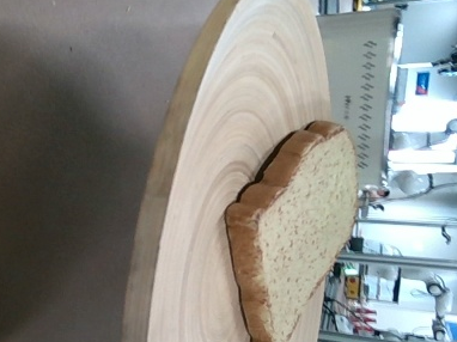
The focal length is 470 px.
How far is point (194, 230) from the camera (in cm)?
20.3
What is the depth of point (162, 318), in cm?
18.3
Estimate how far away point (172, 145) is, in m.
0.12
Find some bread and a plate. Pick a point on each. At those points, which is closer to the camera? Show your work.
Bread: at (296, 236), depth ≈ 26.0 cm
Plate: at (199, 297), depth ≈ 22.0 cm
Compare the depths: 22.0 < 26.0
Closer to the camera: plate
